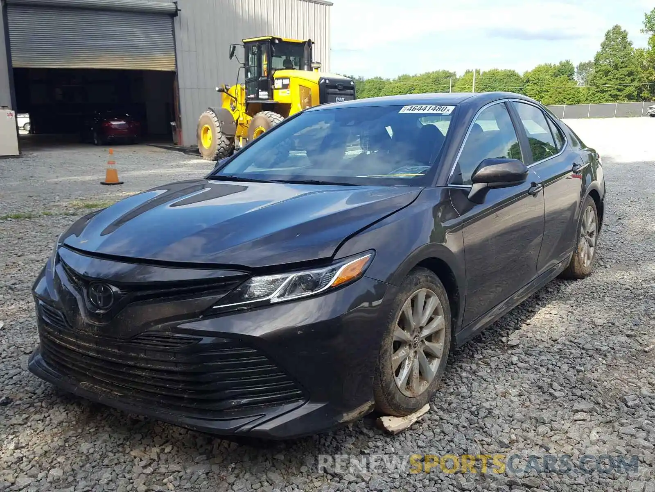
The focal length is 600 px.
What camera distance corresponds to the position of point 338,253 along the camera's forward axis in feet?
8.00

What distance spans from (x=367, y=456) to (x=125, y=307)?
47.5 inches

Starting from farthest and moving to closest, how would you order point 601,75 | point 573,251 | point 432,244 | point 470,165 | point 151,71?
1. point 601,75
2. point 151,71
3. point 573,251
4. point 470,165
5. point 432,244

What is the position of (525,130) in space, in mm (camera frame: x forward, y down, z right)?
(4254, -820, 1406)

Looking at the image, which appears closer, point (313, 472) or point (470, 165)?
point (313, 472)

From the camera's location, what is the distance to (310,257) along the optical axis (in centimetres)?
239

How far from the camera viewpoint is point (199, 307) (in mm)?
2295

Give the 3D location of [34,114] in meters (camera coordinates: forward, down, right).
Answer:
(32.44, -7.09, -15.85)

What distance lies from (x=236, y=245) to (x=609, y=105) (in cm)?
5661

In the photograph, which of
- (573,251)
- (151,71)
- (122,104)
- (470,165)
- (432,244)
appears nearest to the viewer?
(432,244)

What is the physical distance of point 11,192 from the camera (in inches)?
416

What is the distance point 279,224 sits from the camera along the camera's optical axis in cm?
261

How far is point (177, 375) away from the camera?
92.4 inches

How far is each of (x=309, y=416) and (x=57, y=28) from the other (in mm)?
20945

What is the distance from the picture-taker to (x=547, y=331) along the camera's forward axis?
404 cm

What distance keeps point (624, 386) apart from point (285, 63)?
14.5 meters

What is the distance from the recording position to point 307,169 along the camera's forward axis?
3.57m

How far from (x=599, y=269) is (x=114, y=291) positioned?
4.56 metres

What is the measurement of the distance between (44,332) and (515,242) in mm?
2642

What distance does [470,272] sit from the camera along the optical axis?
319cm

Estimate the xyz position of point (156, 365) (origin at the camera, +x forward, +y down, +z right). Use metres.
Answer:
(2.36, 0.47, -0.67)

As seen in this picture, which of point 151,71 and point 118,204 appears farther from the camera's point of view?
point 151,71

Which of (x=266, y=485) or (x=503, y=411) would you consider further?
(x=503, y=411)
